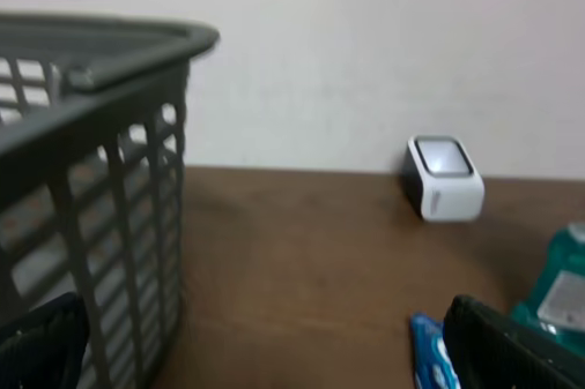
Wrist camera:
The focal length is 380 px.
what's the side-to-side gap from the fingers to the blue Oreo pack located at (430, 373)
(Unit: inches)
Answer:
Right: 5.6 inches
How far is the blue mouthwash bottle located at (572, 308) from my fingertips, in inches?
Answer:
Roughly 14.7 inches
How much distance separates the camera from the blue Oreo pack located at (430, 373), in inches?
Answer:
Roughly 12.3 inches
